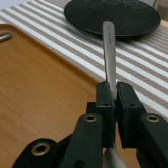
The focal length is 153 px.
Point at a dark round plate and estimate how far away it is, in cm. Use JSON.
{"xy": [134, 16], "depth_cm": 34.5}
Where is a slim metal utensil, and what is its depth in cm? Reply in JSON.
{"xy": [110, 52], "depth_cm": 11.7}
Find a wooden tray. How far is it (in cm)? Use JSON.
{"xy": [15, 91], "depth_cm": 19.0}
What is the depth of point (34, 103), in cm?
18.0
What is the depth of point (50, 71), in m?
0.22
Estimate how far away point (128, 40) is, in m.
0.29
